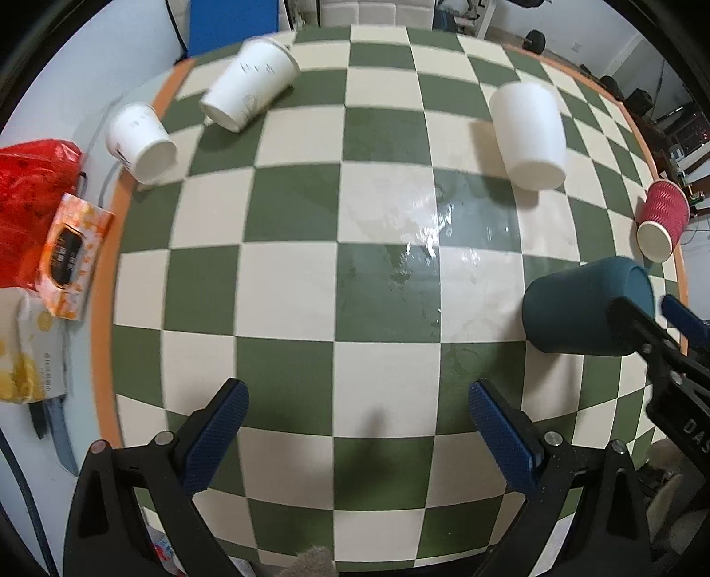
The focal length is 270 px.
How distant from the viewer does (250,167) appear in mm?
216

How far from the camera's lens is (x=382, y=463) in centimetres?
18.8

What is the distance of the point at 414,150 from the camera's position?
8.51 inches

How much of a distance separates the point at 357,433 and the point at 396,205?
0.18 m

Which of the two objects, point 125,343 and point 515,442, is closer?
point 515,442

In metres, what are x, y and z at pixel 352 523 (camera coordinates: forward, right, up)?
(0.181, -0.004, -0.196)

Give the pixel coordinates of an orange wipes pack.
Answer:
(71, 248)

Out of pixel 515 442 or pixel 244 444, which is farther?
pixel 244 444

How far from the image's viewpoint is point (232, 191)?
8.39 inches

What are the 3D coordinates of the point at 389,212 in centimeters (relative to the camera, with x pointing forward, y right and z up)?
(21.0, 2.6, 7.1)

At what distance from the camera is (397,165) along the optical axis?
214mm

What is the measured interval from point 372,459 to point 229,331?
15.3cm

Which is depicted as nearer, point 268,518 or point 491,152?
point 268,518

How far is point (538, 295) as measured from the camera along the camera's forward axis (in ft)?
0.60

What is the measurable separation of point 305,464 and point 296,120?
0.31 meters

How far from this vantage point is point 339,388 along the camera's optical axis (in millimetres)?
196

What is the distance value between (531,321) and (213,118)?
0.35m

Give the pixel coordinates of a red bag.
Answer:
[26,190]

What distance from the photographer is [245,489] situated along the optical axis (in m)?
0.18
